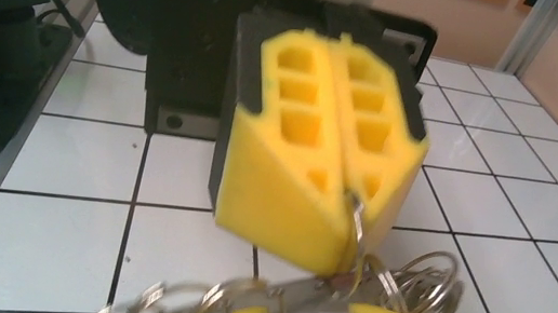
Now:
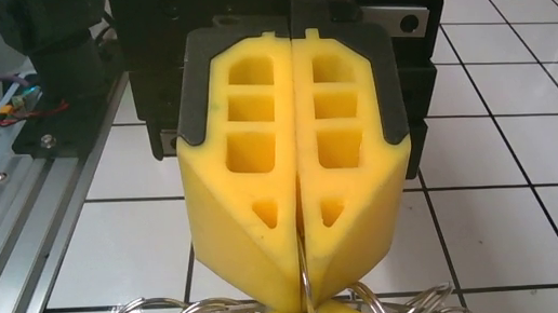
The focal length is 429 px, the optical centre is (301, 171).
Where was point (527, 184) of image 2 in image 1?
[449, 231]
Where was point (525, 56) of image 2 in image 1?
[451, 117]
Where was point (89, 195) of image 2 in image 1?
[4, 184]
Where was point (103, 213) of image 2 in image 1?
[19, 205]
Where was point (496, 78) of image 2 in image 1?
hidden
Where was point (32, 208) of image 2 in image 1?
out of view
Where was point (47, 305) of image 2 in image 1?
out of view
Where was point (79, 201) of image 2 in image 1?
out of view
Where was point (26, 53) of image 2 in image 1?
out of view
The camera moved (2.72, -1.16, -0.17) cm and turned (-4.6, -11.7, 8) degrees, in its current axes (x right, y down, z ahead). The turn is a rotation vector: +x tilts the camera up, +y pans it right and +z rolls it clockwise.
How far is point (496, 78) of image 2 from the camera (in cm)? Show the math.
Same point in image 1: hidden, so can't triangulate
Estimated depth ~ 50.6 cm
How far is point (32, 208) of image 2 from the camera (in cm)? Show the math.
Same point in image 1: out of view, so can't triangulate
Estimated depth ~ 35.9 cm
